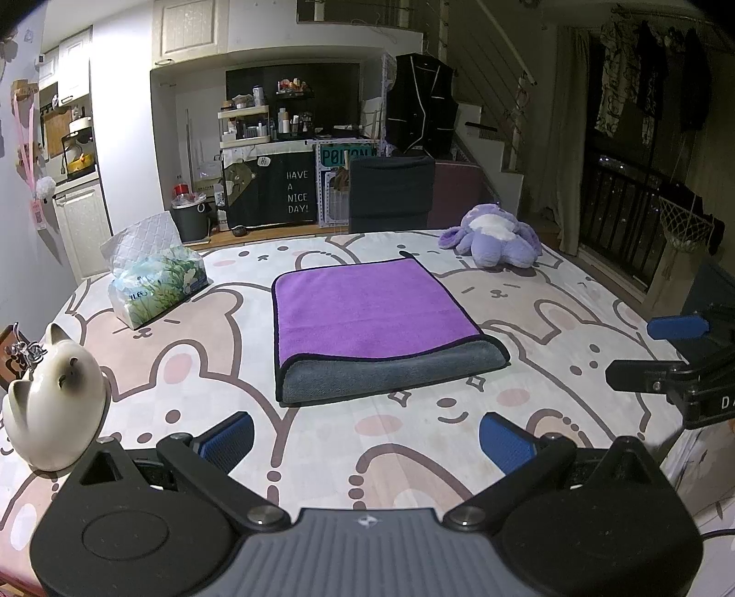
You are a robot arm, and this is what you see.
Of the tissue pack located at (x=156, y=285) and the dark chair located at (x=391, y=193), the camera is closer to the tissue pack.
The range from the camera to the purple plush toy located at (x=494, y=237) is 25.9 in.
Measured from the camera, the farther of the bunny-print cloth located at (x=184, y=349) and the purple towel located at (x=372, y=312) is the purple towel.
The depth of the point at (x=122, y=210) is 68.2 in.
